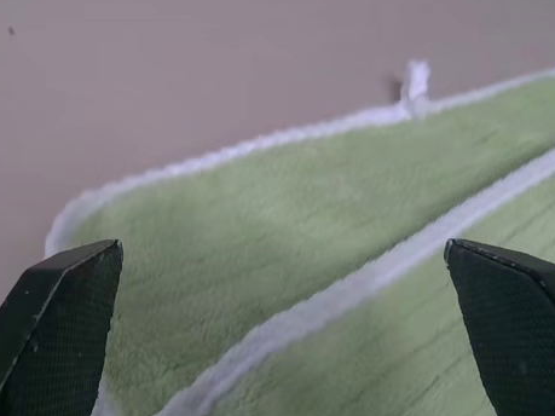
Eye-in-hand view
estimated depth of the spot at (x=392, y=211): 210 millimeters
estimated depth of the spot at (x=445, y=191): 223 millimeters
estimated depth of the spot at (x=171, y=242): 176 millimeters
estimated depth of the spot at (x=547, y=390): 73 millimeters
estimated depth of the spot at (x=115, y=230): 176 millimeters
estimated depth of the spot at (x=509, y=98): 290 millimeters
